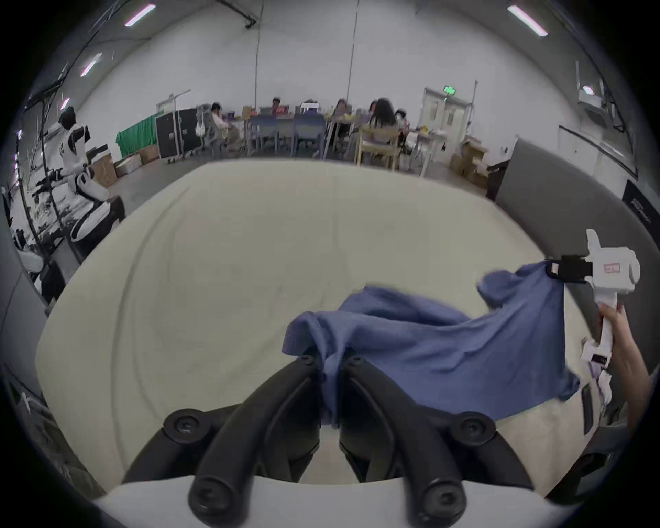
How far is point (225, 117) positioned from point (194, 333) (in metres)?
4.340

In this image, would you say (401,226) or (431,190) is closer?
(401,226)

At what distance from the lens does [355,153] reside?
260.0 centimetres

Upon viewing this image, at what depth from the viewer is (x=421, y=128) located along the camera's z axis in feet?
7.814

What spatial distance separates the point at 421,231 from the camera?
55.4 centimetres

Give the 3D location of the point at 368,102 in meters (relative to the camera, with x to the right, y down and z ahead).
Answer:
(1.025, -4.374, 4.026)

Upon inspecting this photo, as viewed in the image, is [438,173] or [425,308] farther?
[438,173]

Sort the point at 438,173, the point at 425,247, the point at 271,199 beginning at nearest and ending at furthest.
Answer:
1. the point at 425,247
2. the point at 271,199
3. the point at 438,173

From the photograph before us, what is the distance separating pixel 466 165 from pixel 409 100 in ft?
7.911

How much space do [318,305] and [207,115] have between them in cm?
371.0

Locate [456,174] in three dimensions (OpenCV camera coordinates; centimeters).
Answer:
(346.7, -247.7, 427.3)

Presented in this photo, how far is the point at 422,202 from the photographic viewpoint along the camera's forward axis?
740 mm

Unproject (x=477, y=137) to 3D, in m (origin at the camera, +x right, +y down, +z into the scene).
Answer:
(4.607, -3.995, 4.099)

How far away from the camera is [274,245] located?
0.440m

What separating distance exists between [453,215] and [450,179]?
13.151 feet

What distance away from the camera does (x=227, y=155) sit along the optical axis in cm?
311.0

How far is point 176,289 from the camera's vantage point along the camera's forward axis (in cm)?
31.7

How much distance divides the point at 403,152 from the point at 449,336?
432.5cm

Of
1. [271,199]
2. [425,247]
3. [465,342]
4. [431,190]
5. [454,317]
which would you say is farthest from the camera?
[431,190]

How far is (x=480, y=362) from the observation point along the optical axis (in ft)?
0.767

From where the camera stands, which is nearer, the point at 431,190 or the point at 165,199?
the point at 165,199

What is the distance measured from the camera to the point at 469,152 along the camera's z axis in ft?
13.415

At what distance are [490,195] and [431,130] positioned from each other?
194.0cm
